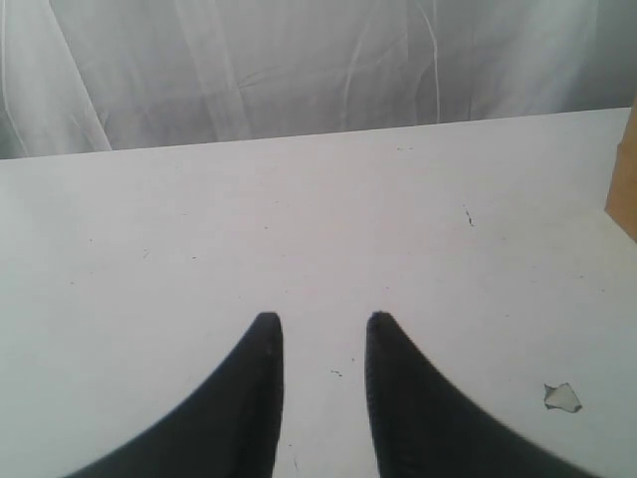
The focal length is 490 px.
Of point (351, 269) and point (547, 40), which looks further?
point (547, 40)

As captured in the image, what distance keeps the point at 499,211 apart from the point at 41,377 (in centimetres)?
43.1

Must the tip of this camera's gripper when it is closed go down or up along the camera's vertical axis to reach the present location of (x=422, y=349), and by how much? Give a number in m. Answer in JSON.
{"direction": "down", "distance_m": 0.063}

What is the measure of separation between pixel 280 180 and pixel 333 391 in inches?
13.49

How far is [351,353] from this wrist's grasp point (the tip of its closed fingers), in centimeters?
24.9

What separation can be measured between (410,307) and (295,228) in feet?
0.560

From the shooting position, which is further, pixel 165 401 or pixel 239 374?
pixel 165 401

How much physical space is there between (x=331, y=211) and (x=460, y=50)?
0.380m

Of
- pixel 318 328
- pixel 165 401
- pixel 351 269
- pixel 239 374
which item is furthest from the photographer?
pixel 351 269

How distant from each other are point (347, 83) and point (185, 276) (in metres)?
0.455

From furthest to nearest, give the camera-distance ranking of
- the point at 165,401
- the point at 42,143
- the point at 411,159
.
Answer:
the point at 42,143 → the point at 411,159 → the point at 165,401

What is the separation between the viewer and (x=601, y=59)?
0.721 metres

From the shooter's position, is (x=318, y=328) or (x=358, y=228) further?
(x=358, y=228)

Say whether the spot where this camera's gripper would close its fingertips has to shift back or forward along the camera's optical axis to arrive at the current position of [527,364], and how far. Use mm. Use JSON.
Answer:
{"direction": "forward", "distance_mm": 211}

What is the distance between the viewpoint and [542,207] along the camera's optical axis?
493 millimetres

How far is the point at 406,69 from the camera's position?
770 mm

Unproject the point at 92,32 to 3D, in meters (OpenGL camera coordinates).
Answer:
(-0.353, 0.288, -0.774)

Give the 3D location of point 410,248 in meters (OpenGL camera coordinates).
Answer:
(0.088, -0.030, -0.460)

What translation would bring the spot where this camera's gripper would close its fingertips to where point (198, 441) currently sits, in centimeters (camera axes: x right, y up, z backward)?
(-1.8, 0.1, 5.3)

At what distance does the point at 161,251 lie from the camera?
0.512 metres

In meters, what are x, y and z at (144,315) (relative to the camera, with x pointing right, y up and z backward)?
(-0.149, -0.085, -0.425)

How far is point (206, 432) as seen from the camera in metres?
0.070

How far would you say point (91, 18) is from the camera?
763mm

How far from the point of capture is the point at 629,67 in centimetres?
71.7

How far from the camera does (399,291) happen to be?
41.1cm

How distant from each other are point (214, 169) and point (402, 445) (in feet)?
2.085

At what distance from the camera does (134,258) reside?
0.506 meters
